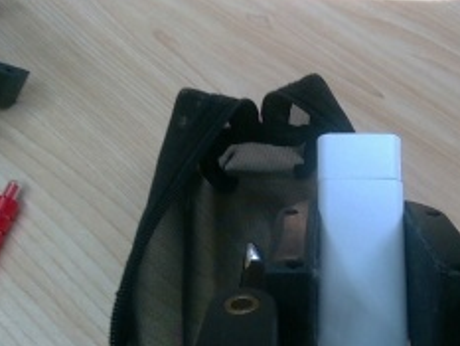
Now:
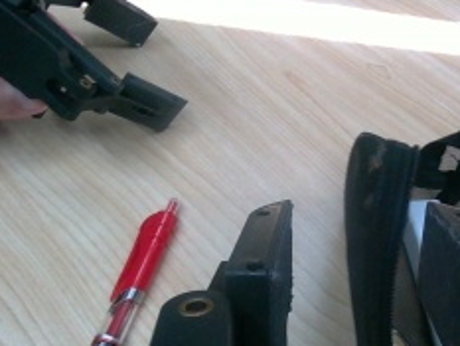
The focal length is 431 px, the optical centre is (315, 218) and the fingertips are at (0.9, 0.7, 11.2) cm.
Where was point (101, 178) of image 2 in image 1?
out of view
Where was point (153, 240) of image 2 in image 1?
out of view
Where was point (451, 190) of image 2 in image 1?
[308, 146]
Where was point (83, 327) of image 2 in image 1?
out of view
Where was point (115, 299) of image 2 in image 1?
out of view
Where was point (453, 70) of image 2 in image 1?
[341, 14]
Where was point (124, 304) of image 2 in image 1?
out of view
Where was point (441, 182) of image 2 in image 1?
[297, 138]
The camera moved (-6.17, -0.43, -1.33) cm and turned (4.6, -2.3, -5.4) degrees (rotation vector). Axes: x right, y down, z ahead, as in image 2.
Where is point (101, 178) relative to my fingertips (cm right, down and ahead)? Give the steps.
Match in image 1: out of view, so can't triangulate
Depth by eye ≈ 23.7 cm
Right of the camera = (x − centre x) × depth ÷ focal length = (101 − 315) × 23.7 ÷ 431 = -11.8 cm
Down from the camera = (y − centre y) × depth ÷ focal length = (178 − 218) × 23.7 ÷ 431 = -2.2 cm
Offset = (right, down, depth) − fingertips = (-11.8, -2.2, 23.7) − (0.9, 0.7, 11.2) = (-12.7, -2.9, 12.5) cm
Between the fingers? no
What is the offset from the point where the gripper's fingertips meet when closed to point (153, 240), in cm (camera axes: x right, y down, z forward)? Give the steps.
Match in image 1: out of view, so can't triangulate
Depth by eye ≈ 21.0 cm
Right of the camera = (x − centre x) × depth ÷ focal length = (153 − 315) × 21.0 ÷ 431 = -7.9 cm
Down from the camera = (y − centre y) × depth ÷ focal length = (240 − 218) × 21.0 ÷ 431 = 1.1 cm
Offset = (right, down, depth) − fingertips = (-7.9, 1.1, 21.0) − (0.9, 0.7, 11.2) = (-8.8, 0.4, 9.8) cm
Between the fingers? no
